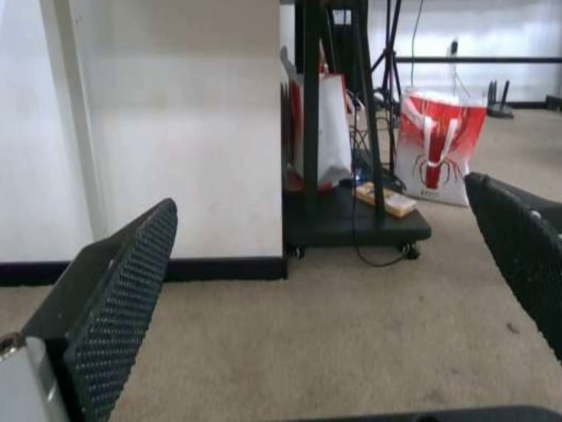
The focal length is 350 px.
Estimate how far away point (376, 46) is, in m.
2.69
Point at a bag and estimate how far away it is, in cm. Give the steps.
Position in the image: (441, 125)
Endpoints: (398, 138), (472, 152)
Span in pixels = sqrt((472 - 398)^2 + (152 - 138)^2) = 75 px
Actual span ≈ 25.6 cm
Distance from the camera = focal length * actual span / span in pixels = 350 * 25.6 / 75 = 119.5 cm
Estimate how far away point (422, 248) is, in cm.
102.4
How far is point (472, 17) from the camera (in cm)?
272.1
